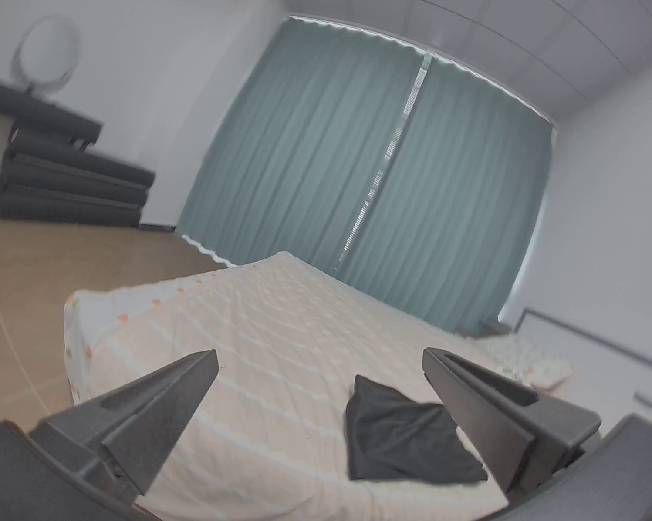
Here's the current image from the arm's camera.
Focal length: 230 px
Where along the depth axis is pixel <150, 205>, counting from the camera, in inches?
65.0

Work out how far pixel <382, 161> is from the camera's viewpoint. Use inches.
72.8

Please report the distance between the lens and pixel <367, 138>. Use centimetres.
184.3

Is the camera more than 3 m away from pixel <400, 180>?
no

